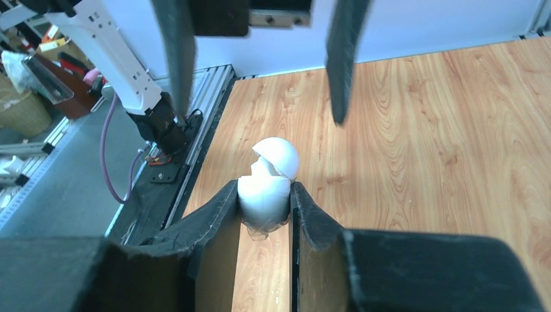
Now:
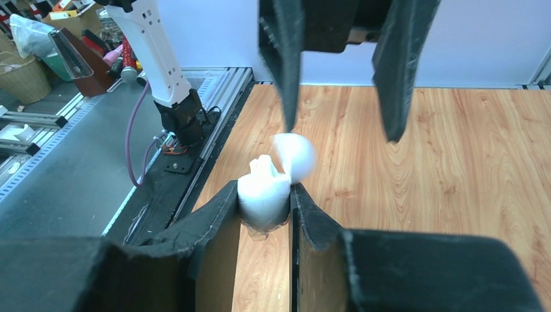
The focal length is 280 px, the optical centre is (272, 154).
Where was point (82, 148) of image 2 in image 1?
[70, 172]
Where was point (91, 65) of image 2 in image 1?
[70, 87]
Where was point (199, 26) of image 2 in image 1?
hidden
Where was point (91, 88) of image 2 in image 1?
[74, 110]
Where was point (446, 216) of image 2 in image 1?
[450, 189]
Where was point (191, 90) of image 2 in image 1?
[162, 93]
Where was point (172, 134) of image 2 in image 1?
[155, 144]
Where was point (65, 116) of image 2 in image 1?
[53, 141]
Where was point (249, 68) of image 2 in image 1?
[229, 65]
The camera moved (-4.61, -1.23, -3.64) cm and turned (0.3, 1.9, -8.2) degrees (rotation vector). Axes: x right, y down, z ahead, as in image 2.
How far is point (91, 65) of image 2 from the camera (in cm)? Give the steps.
In image 1: (70, 87)
Lens distortion: small
With the camera's turn undone = (70, 87) rotated by (-0.3, -1.9, 8.2) degrees = (68, 58)
Shift in x = 68 - 91 = -23 px
Pixels from centre = 68 - 272 = -204 px
Depth = (focal length * move right - pixels from centre * move ahead) / shift = (280 * (-4.61) - (-204) * (-3.64)) / (-23) = (-1290.8 - 742.56) / (-23) = -2033.36 / (-23) = 88.4 cm
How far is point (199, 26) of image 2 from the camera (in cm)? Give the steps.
In image 1: hidden, so can't triangulate
Depth by eye: about 79.7 cm
